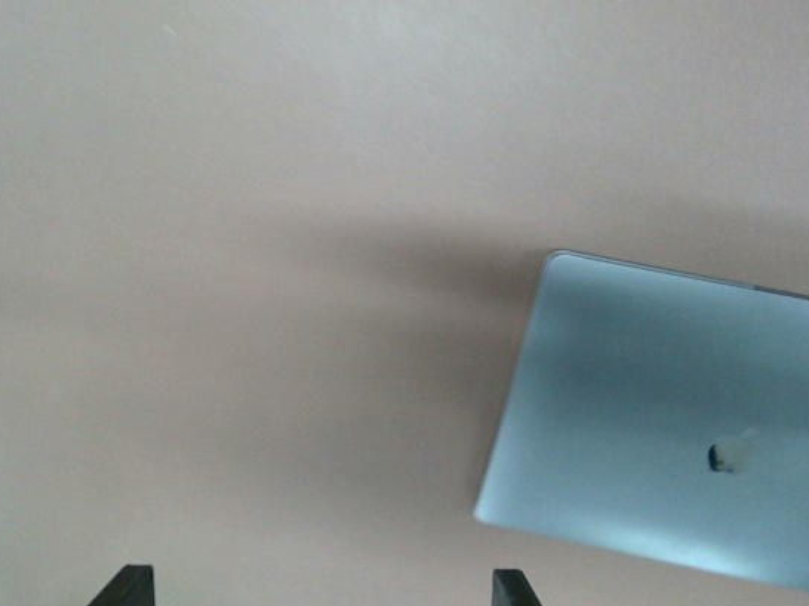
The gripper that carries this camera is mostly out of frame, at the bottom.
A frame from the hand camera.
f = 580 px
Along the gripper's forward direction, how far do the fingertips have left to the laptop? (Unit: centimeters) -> 22 cm
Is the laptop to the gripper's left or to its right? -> Right
